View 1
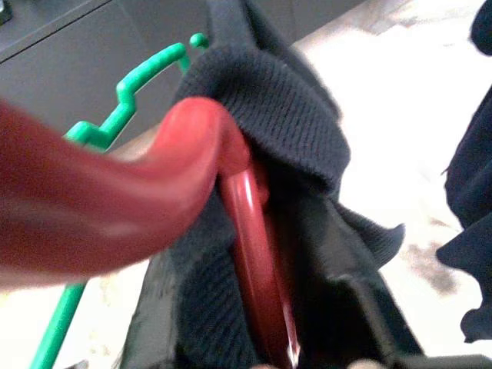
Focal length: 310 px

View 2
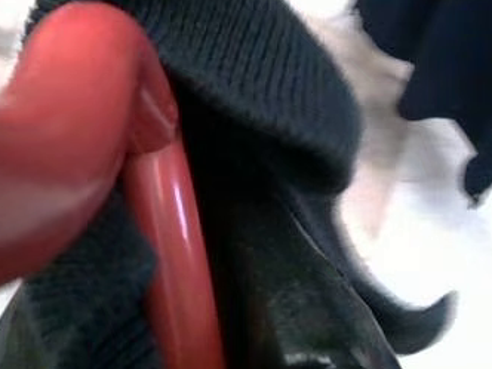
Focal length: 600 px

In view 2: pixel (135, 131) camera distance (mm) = 64
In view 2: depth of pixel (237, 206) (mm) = 74
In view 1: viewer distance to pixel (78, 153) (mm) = 52
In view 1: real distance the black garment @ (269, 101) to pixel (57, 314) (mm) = 90
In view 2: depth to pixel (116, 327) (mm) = 61
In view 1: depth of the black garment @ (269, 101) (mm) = 67
